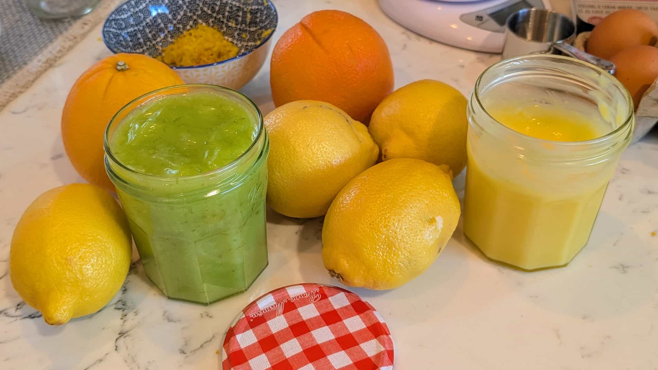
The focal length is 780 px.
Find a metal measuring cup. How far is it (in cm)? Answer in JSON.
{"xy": [545, 37], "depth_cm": 59.2}
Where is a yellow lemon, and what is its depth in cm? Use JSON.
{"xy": [70, 252], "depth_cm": 37.4}
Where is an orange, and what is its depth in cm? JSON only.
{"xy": [104, 106], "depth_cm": 42.0}
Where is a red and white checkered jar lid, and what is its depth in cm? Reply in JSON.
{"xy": [308, 332], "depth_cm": 38.8}
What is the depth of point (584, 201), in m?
0.394
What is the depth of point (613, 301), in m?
0.406
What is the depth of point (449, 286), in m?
0.416
